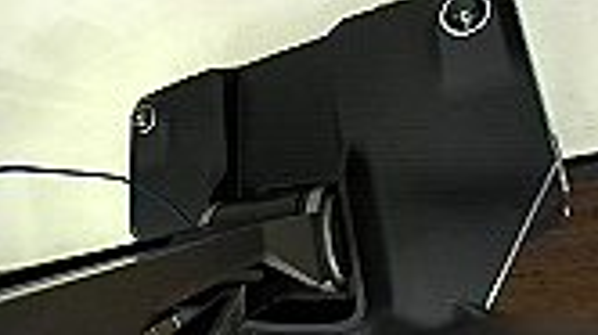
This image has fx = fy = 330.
Which is nearest the camera out of the spot at x=448, y=264 and the spot at x=160, y=246?
=> The spot at x=160, y=246 is nearer the lens.
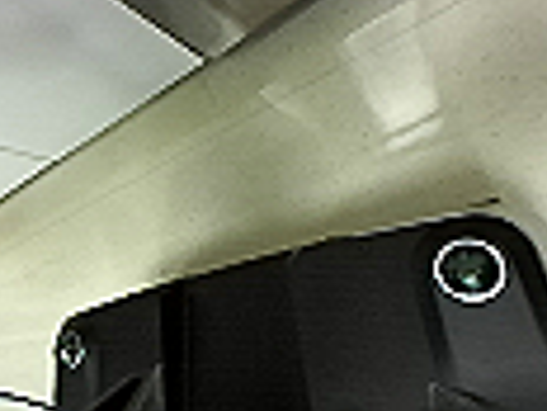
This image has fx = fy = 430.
Which is nearest the camera out of the spot at x=82, y=252 and the spot at x=44, y=77?
=> The spot at x=44, y=77 is nearer the lens.
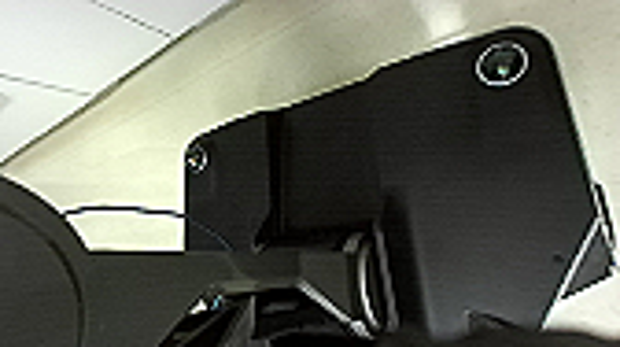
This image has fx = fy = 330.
Which is nearest the camera out of the spot at x=300, y=71 and the spot at x=393, y=252?
=> The spot at x=393, y=252 is nearer the lens.
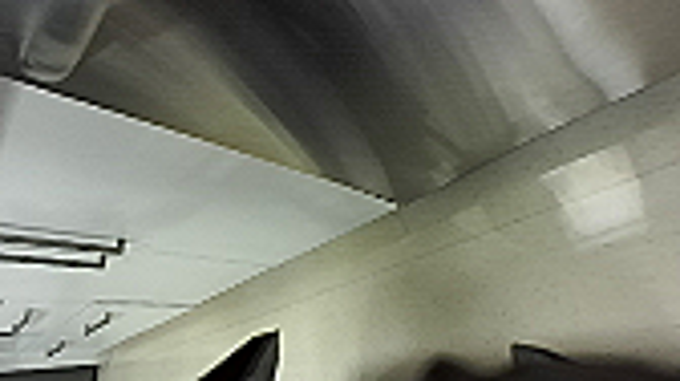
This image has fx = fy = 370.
Which is nearest the camera out of the spot at x=30, y=322 and the spot at x=544, y=334?
=> The spot at x=544, y=334 is nearer the lens.
